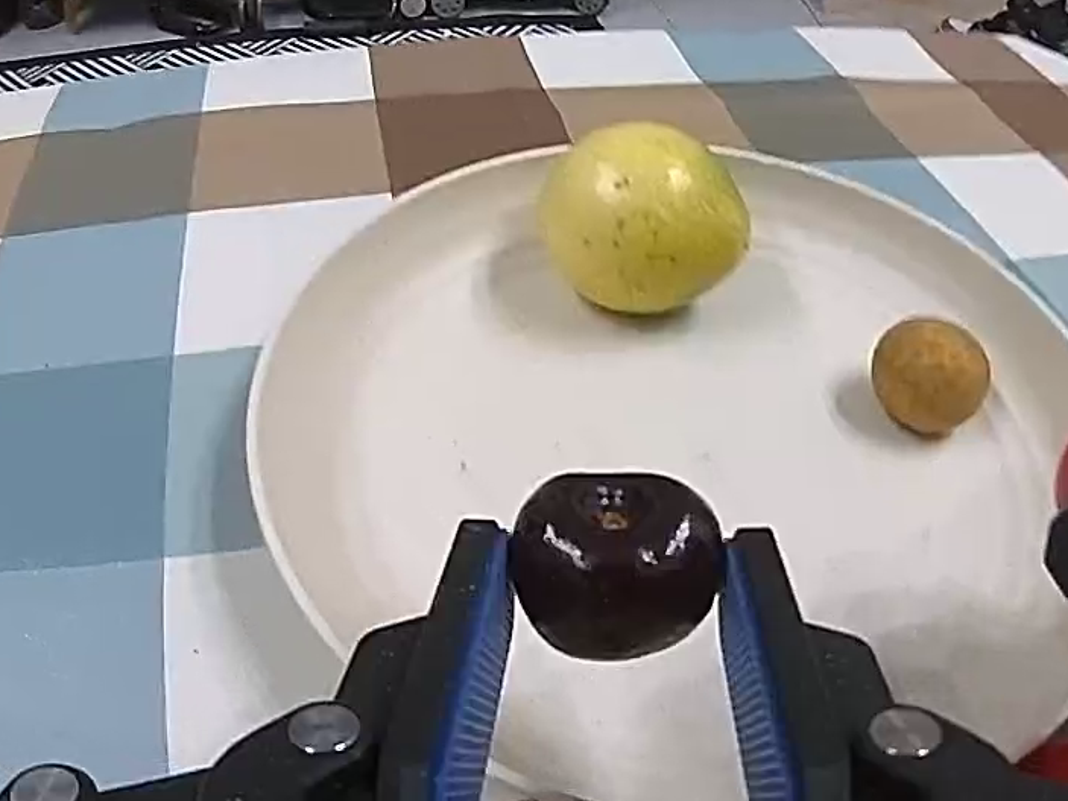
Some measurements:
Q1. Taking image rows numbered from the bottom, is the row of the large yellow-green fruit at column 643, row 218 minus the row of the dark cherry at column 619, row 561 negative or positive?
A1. Positive

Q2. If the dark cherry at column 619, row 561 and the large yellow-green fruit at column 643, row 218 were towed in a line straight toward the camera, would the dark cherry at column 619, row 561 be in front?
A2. Yes

